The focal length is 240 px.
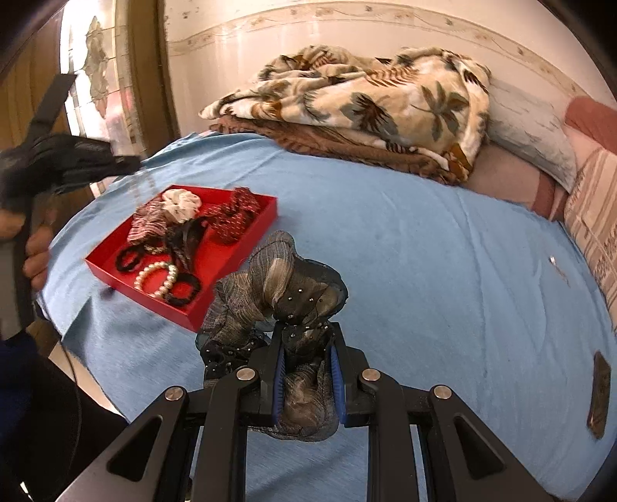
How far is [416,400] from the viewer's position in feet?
0.218

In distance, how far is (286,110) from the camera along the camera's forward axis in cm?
54.4

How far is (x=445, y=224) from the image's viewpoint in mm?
376

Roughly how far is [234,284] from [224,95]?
122.3 cm

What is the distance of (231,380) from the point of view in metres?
0.074

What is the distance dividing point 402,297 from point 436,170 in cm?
43.9

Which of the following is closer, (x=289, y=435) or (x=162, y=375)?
(x=289, y=435)

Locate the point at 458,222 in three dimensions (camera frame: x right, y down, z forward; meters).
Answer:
(0.296, -0.086, 0.382)

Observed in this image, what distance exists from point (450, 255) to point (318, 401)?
1.074ft

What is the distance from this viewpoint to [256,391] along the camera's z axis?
73mm

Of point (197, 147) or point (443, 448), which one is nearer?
point (443, 448)

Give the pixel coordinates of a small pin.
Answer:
[553, 262]

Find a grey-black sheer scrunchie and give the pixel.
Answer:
(278, 289)

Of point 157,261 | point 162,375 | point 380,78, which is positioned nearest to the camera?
point 162,375

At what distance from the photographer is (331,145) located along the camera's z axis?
57.3 cm

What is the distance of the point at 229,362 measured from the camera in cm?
11.0

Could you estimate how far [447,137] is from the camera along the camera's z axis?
0.453 metres

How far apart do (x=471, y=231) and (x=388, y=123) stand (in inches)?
12.35

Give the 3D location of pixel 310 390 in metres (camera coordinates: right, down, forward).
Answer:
(0.003, 0.054, 0.093)

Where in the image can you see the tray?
(247, 231)
